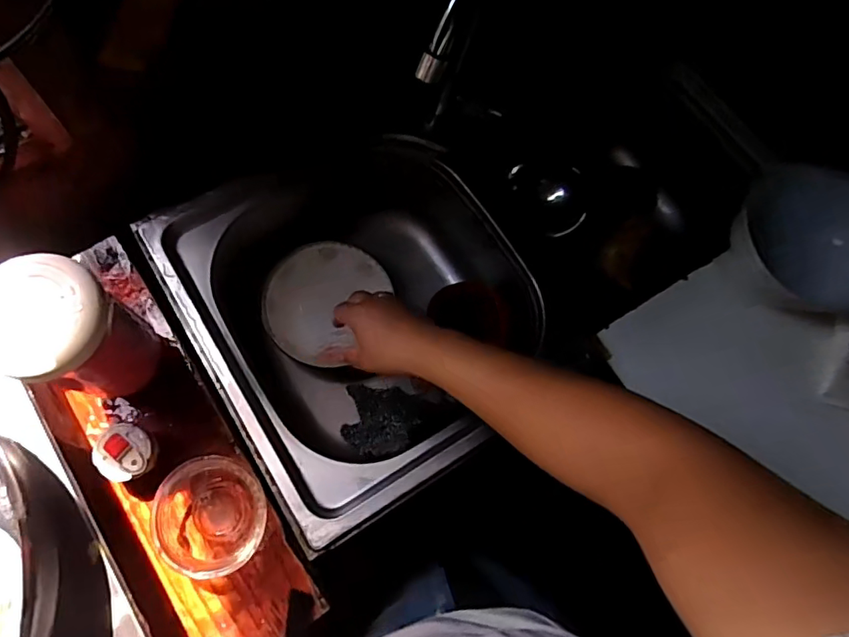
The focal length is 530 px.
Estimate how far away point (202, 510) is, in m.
0.427
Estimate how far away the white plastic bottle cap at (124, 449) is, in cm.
44.9
